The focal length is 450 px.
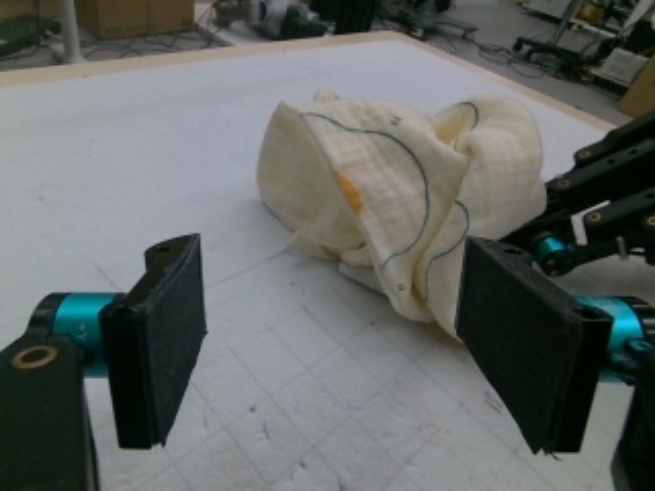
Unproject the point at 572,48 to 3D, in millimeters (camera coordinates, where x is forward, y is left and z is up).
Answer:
(3328, -1743, 1417)

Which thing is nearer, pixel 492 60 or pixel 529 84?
pixel 529 84

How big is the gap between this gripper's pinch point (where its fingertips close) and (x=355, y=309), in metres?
0.10

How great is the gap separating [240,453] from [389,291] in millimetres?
87

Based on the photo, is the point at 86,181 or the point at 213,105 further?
the point at 213,105

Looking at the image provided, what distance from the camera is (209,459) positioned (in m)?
0.14

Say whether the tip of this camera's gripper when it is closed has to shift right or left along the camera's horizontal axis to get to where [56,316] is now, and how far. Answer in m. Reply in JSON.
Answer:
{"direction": "left", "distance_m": 0.045}

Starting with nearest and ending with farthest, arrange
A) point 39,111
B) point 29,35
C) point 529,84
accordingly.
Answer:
point 39,111 → point 29,35 → point 529,84

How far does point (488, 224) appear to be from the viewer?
194mm

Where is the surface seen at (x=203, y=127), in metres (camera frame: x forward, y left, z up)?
(0.301, 0.086, 0.081)

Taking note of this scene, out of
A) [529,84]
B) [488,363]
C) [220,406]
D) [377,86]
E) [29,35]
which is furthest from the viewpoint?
[529,84]

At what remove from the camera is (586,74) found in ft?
10.19

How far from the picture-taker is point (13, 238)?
0.19m

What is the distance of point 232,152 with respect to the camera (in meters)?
0.28

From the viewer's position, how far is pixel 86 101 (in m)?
0.30

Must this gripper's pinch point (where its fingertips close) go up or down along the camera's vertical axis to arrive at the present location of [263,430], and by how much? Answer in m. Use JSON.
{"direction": "down", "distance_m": 0.057}

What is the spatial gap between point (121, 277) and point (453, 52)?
125.53 inches

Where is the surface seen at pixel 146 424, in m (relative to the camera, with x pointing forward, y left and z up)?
(0.068, 0.029, -0.028)

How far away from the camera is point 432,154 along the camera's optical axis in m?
0.19

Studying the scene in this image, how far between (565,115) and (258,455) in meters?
0.47

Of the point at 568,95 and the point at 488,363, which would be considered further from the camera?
the point at 568,95

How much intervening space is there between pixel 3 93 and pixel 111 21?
2.11 metres

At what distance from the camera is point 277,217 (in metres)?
0.24

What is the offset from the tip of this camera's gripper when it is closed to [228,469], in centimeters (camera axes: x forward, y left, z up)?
(2.6, 3.2, -6.5)

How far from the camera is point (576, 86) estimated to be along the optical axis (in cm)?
295.8

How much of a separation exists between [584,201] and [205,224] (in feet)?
0.64

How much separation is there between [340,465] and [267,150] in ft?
0.49
